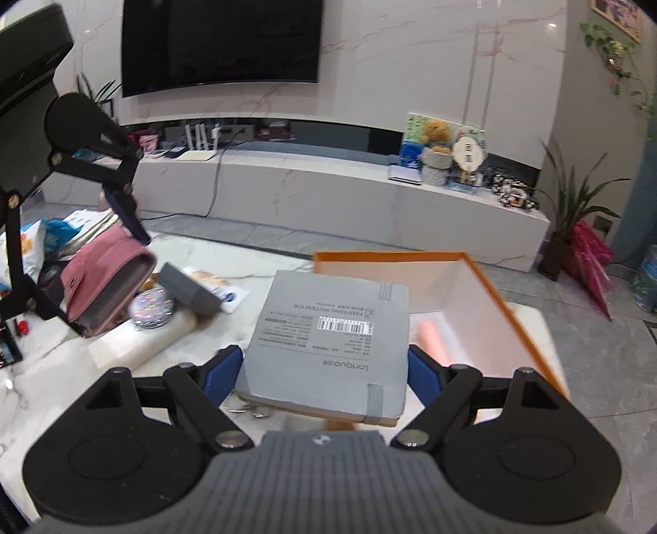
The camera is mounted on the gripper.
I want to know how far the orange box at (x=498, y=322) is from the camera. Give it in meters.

0.32 m

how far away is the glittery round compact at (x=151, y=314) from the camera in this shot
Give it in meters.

0.36 m

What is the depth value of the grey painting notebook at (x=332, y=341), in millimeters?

137 mm

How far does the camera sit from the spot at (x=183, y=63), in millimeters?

1190 mm

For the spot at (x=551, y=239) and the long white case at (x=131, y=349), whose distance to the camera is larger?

the spot at (x=551, y=239)

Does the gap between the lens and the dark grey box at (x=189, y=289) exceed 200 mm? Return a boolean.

true

